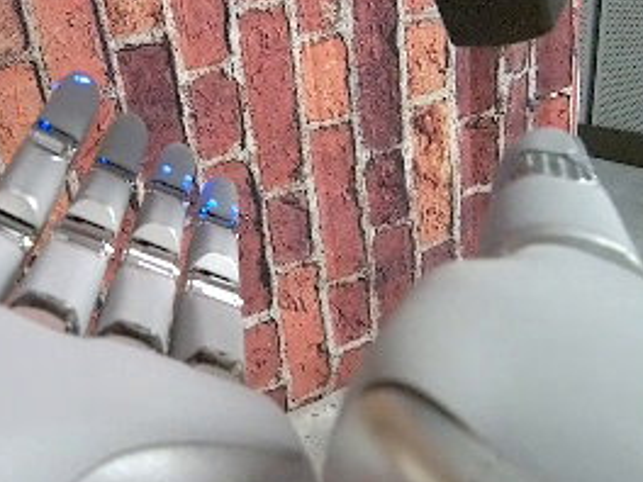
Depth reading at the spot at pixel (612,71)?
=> 152.6 centimeters
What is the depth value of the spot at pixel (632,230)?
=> 126.8 centimeters
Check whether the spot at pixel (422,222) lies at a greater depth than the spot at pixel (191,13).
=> Yes
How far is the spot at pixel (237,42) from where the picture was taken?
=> 56.6 centimeters
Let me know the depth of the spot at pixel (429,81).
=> 70.8 centimeters
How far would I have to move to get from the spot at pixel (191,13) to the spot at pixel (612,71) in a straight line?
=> 128.9 centimeters
